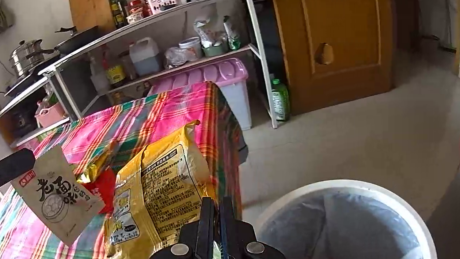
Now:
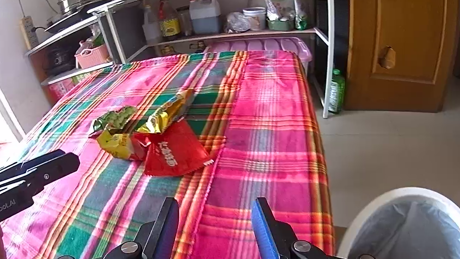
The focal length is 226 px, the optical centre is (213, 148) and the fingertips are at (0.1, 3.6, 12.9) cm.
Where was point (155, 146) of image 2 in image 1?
[90, 193]
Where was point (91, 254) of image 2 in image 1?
out of view
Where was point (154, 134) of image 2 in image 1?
[88, 183]
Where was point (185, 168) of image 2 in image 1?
[108, 206]
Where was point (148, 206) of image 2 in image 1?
[85, 237]
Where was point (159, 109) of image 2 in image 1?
[90, 163]
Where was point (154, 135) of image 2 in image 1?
[88, 184]
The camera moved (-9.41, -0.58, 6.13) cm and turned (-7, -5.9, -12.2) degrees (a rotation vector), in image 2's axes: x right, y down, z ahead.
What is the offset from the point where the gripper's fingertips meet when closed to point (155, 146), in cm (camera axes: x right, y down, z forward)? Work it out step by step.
In image 1: (90, 193)
Lens distortion: too large to triangulate
Estimated depth: about 25.8 cm
Right of the camera: about -6.8 cm
Down from the camera: about -0.2 cm
Offset = (right, down, depth) - fingertips = (-6.8, -0.2, 25.8) - (0.1, 3.6, 12.9) = (-6.9, -3.8, 12.9) cm
Between the fingers? no
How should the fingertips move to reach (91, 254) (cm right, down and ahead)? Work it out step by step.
In image 1: out of view, so can't triangulate
Estimated depth: about 17.4 cm
Right of the camera: about -11.5 cm
Down from the camera: about 10.0 cm
Offset = (right, down, depth) - fingertips = (-11.5, 10.0, 17.4) - (0.1, 3.6, 12.9) = (-11.6, 6.4, 4.5) cm
Between the fingers? no
